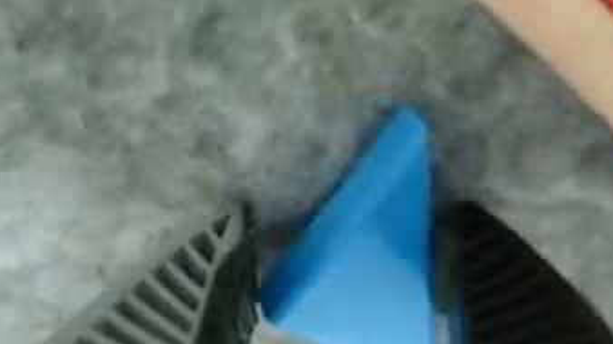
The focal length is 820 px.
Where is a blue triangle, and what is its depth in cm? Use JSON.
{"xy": [369, 261], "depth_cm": 10.8}
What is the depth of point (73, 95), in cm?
10.6
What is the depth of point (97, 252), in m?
0.116
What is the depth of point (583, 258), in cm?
12.1
